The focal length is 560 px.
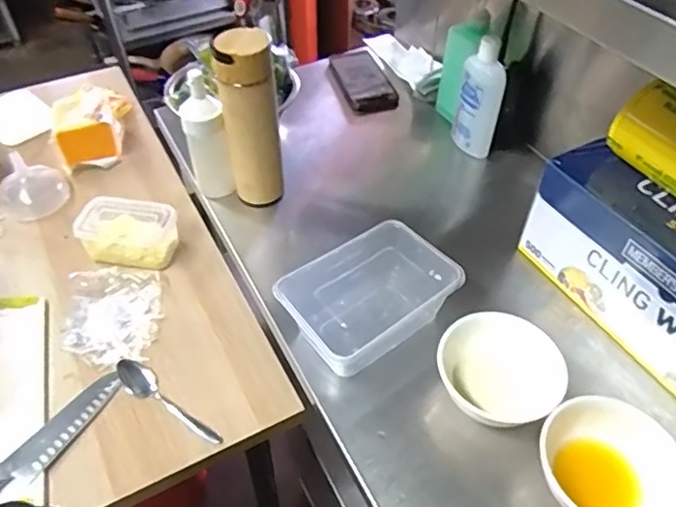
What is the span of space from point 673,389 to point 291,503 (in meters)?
1.017

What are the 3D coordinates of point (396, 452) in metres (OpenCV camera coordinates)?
(0.056, 0.189, 0.542)

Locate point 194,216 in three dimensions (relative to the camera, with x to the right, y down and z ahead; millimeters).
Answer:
(-256, -67, 999)

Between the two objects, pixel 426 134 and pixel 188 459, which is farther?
pixel 426 134

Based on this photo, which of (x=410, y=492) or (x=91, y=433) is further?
(x=91, y=433)

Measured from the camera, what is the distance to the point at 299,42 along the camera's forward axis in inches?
78.91

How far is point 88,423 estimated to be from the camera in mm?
722

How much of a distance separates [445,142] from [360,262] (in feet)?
1.258

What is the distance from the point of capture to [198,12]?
75.78 inches

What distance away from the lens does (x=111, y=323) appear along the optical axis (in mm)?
826

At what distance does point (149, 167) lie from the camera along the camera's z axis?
1.057 metres

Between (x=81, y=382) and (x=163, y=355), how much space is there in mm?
114

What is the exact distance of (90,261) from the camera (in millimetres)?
904

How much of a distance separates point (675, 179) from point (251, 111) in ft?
1.485

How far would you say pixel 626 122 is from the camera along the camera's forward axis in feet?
1.833

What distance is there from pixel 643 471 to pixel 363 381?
266 millimetres

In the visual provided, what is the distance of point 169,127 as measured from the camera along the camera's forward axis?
93.5 cm

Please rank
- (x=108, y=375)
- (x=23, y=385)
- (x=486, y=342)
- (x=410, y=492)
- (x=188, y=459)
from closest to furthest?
(x=410, y=492), (x=486, y=342), (x=188, y=459), (x=108, y=375), (x=23, y=385)

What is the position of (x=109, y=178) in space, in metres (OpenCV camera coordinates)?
(-0.431, -0.142, 1.053)

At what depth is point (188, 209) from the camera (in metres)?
1.013

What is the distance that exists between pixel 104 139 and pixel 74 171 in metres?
0.086

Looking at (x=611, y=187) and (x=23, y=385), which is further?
(x=23, y=385)

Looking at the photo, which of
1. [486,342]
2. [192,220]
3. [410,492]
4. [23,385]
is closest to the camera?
[410,492]
